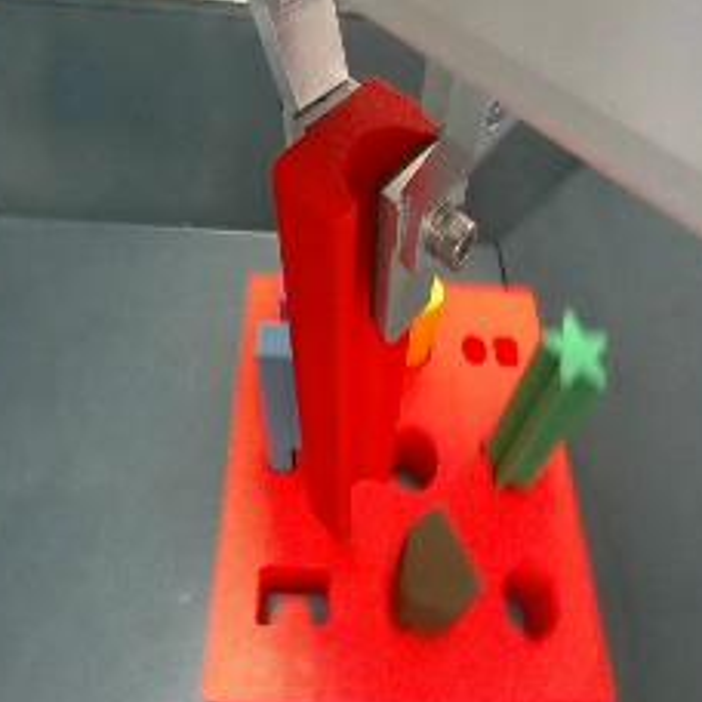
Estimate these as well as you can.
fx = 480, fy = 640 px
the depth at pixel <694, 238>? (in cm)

About 34.2 cm.

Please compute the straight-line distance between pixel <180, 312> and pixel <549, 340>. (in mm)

About 308 mm.

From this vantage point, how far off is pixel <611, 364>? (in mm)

About 359 mm.

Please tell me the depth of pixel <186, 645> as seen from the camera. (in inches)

About 12.1 in.

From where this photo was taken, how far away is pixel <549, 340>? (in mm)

About 248 mm.

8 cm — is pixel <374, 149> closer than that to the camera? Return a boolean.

False

